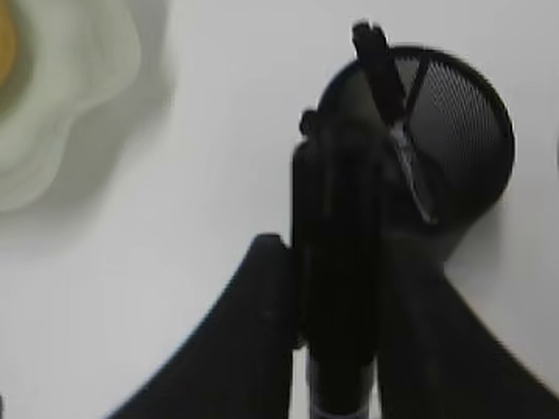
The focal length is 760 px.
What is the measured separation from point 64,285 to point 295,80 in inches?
6.02

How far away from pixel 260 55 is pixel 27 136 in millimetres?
126

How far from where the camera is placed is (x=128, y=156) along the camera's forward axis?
39.7cm

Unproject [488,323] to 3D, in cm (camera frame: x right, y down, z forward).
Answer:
(10.1, 5.5, 36.9)

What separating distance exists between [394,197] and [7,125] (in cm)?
21.0

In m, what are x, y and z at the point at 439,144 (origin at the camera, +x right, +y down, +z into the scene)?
(0.074, -0.030, 0.347)

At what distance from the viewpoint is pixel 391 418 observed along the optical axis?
109 millimetres

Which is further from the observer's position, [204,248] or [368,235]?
[204,248]

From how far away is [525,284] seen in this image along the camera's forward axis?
14.71 inches

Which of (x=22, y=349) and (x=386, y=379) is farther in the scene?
(x=22, y=349)

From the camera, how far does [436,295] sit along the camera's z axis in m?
0.098

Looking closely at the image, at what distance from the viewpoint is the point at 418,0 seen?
1.380 ft

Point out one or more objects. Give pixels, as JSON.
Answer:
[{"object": "black mesh pen holder", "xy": [460, 123]}]

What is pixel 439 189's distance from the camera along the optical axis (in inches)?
12.98

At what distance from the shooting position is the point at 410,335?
90 mm

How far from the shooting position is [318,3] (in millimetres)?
421

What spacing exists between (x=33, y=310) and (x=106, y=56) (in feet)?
0.414

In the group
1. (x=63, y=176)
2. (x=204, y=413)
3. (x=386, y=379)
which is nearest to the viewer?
(x=204, y=413)
